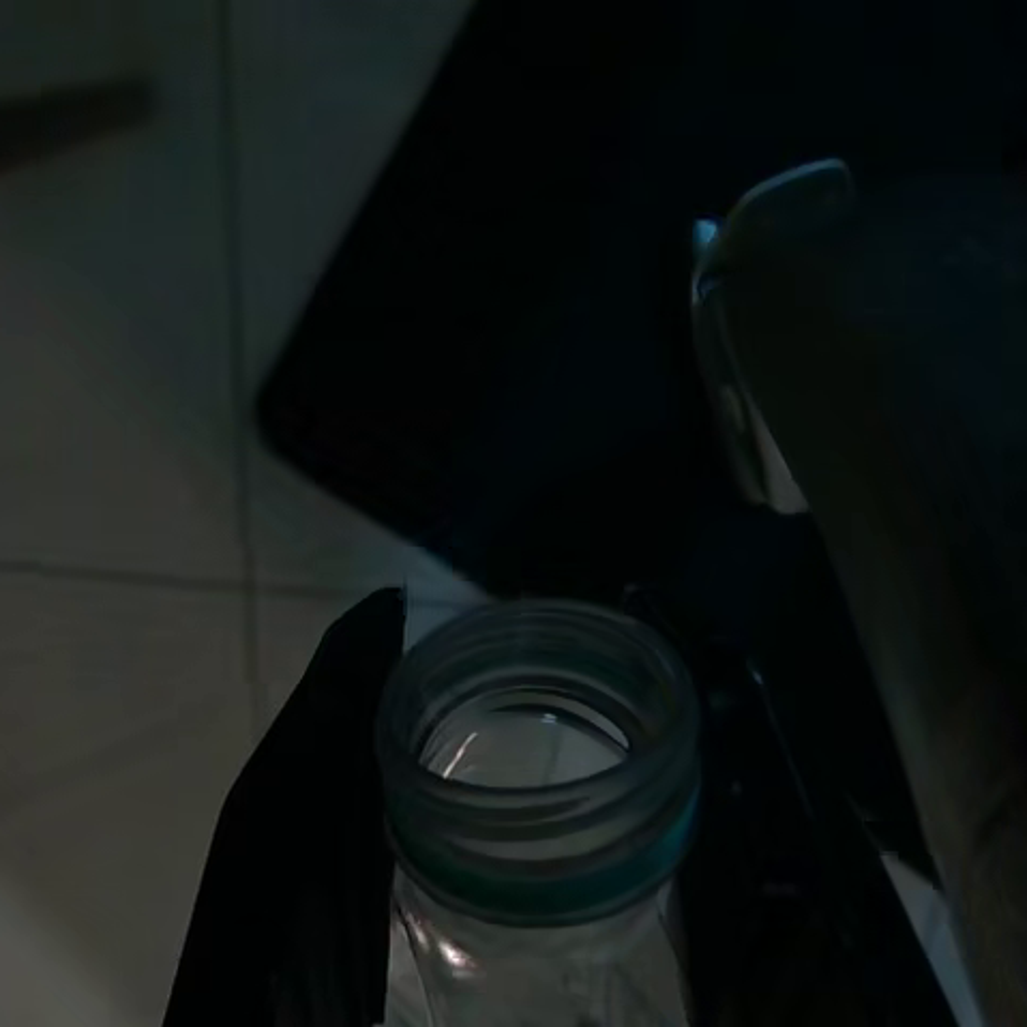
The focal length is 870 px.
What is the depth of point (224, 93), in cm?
51.8
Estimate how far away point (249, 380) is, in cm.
57.1
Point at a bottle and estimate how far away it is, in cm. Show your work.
Position in the image: (487, 802)
Edge pixels: (387, 813), (695, 813)
Span in pixels = 695 - 387 = 308 px
Physical span ≈ 2.5 cm
Distance from the camera = focal length * physical span / span in pixels = 870 * 2.5 / 308 = 7.1 cm
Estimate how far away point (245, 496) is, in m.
0.616
